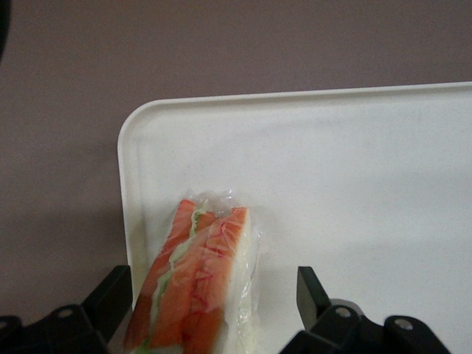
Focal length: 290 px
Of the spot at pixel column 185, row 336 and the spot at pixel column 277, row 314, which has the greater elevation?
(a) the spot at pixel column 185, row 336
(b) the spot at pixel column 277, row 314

(a)

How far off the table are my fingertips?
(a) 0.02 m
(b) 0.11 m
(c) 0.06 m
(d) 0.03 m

(c)

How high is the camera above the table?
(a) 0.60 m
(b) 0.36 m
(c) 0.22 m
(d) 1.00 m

(c)

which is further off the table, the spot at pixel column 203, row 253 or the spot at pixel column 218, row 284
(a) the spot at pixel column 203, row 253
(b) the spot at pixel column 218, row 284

(b)

